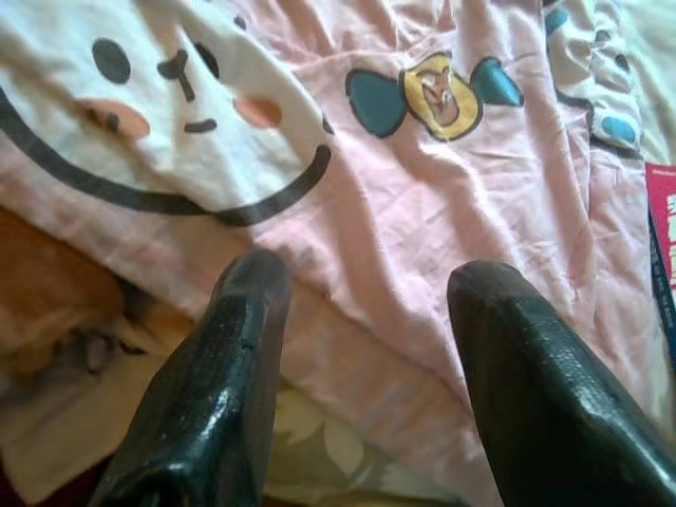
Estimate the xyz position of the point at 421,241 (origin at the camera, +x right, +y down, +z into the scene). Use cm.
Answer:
(5.1, -0.9, 26.7)

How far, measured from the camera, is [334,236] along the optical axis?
239mm

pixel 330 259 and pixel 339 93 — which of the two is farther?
pixel 339 93

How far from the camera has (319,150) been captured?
24.2 centimetres

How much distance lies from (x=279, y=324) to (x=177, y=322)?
0.163 m

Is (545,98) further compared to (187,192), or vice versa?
(545,98)

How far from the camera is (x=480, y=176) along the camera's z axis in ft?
0.970

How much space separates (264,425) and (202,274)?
153 millimetres

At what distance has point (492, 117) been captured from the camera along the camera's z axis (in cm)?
31.7

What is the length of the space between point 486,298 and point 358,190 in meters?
0.169

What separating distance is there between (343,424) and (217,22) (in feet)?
0.791

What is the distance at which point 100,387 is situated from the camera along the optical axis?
0.786 ft

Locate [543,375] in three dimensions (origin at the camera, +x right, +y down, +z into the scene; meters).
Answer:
(0.029, 0.017, 0.061)

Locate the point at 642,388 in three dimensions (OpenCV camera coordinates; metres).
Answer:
(0.182, 0.079, 0.255)

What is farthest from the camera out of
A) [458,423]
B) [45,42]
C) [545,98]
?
[545,98]

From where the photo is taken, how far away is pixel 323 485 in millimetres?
278

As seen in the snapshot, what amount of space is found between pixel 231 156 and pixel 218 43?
0.226ft

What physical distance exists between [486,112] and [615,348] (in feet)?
0.600

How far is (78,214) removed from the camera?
7.26 inches

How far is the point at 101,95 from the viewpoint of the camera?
0.191 m

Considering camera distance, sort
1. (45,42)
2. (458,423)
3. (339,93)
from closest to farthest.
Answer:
(45,42) → (458,423) → (339,93)

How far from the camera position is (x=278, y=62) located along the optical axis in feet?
0.783

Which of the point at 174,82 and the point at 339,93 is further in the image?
the point at 339,93
